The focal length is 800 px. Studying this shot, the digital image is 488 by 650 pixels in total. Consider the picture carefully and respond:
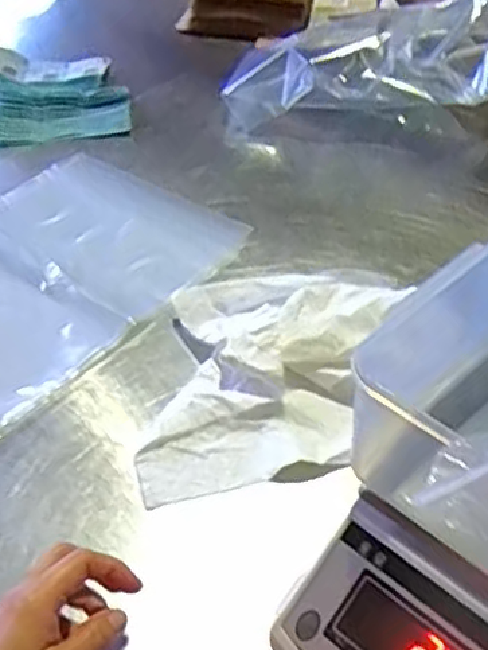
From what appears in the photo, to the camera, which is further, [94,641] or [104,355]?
[104,355]

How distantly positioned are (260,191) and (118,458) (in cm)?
37.1

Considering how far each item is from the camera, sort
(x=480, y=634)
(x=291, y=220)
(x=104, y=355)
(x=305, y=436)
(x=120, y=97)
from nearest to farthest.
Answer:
(x=480, y=634), (x=305, y=436), (x=104, y=355), (x=291, y=220), (x=120, y=97)

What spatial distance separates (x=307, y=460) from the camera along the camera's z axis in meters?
0.589

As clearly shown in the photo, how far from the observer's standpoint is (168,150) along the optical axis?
91.9 centimetres

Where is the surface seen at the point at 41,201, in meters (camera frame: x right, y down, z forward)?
(-0.203, -0.121, 0.833)

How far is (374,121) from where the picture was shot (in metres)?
0.959

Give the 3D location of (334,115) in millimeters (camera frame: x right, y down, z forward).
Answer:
(108, -244, 971)

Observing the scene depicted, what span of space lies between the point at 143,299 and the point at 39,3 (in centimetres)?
135.1

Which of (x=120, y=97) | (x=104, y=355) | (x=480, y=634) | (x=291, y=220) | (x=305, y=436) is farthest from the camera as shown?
(x=120, y=97)

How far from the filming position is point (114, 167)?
87.8cm

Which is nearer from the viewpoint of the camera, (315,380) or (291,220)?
(315,380)

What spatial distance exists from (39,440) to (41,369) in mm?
69

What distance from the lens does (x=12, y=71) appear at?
103.1cm

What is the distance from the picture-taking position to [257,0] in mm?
1174

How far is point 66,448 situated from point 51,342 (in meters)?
0.113

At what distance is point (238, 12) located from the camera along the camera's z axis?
117.9cm

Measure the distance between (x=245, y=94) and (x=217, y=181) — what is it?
16.9 centimetres

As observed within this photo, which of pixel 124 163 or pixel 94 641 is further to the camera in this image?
pixel 124 163

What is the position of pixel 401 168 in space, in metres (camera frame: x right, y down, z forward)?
(0.177, -0.171, 0.909)

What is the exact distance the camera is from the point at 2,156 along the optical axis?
93.5 centimetres

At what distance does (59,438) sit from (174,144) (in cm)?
42.5

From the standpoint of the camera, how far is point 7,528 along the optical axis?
1.820 feet
